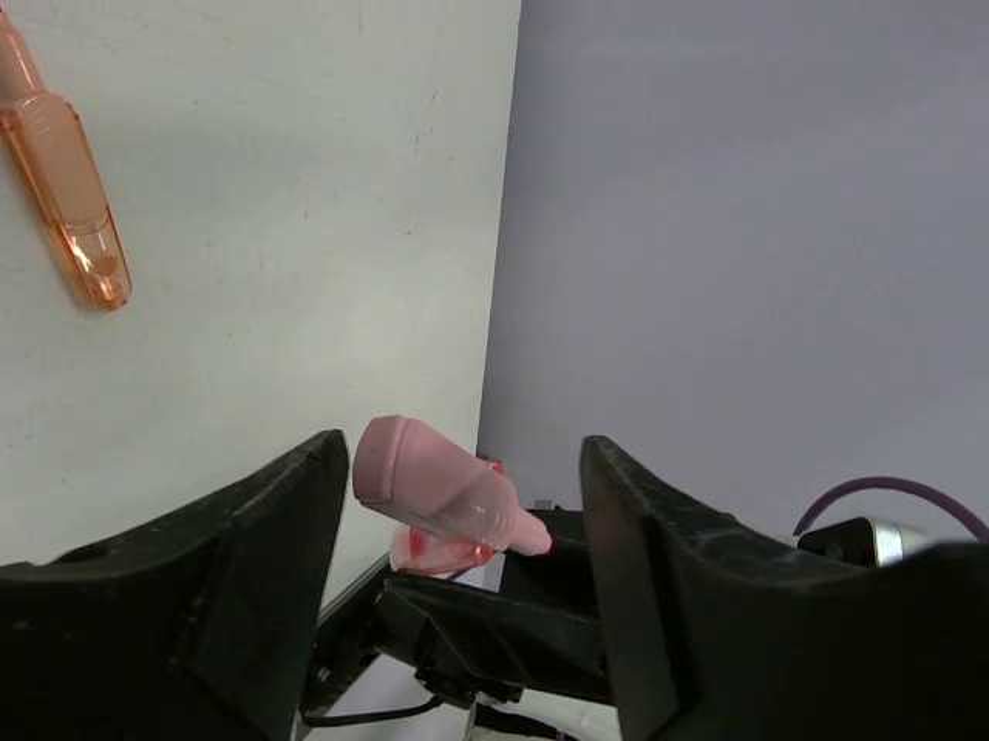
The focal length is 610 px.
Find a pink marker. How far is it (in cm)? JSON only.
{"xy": [418, 477], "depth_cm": 12.8}
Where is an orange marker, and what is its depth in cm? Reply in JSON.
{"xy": [42, 131], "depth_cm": 22.2}
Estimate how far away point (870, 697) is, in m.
0.038
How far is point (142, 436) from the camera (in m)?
0.303
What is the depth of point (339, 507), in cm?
13.7
